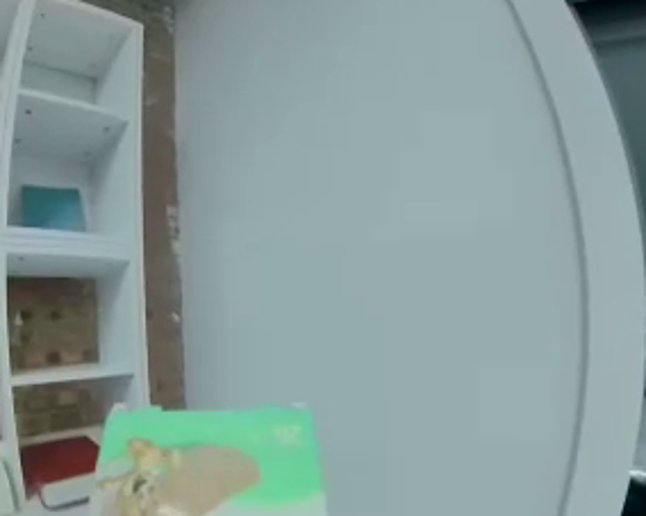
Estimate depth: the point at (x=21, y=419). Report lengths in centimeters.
roughly 58.2 cm

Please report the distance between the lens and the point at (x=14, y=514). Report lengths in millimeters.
roughly 309 mm

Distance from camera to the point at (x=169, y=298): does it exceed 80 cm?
yes

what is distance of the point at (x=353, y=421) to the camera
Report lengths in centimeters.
roughly 69.6 cm

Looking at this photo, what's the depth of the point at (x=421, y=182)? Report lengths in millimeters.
roughly 710 mm

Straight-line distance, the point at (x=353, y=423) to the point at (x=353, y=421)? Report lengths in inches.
roughly 0.2 in

